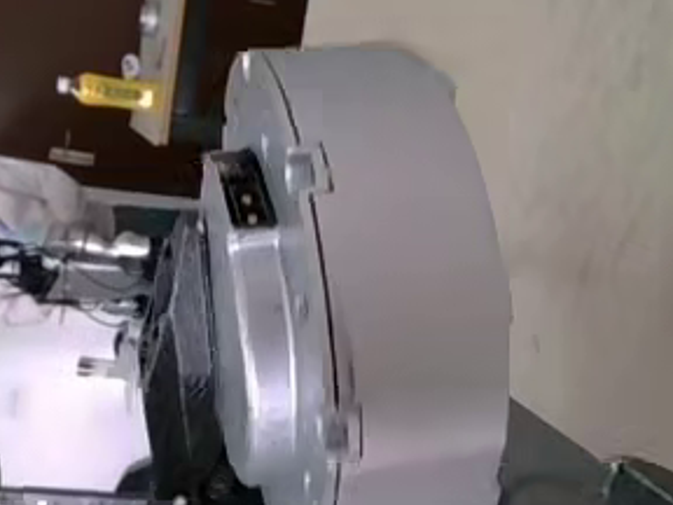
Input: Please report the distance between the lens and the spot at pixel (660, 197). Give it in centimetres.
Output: About 26.0 centimetres from the camera.
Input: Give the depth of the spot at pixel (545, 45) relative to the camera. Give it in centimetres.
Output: It's 31.9 centimetres away.
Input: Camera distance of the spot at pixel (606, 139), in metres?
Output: The spot at pixel (606, 139) sits about 0.284 metres away.
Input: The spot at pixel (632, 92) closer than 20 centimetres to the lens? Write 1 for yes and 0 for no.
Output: 0
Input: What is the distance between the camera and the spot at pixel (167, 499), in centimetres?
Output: Somewhere near 19.6 centimetres.
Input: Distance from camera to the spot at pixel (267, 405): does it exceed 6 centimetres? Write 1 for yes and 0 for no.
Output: 1
